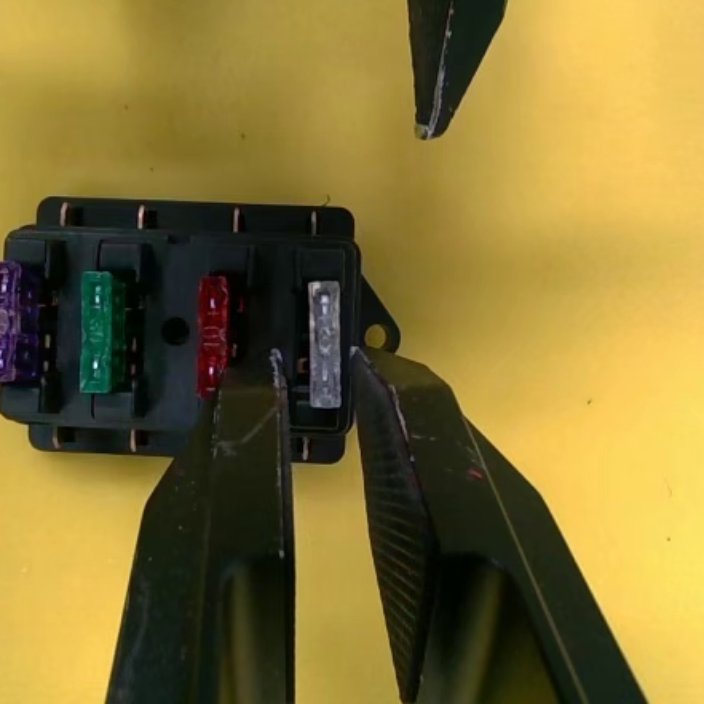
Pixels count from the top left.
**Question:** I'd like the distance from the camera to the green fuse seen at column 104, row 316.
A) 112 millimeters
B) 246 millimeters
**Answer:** A

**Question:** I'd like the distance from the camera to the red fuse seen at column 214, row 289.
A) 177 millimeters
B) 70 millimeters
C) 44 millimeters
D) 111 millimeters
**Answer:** D

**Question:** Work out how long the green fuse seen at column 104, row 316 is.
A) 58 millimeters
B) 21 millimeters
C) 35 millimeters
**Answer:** B

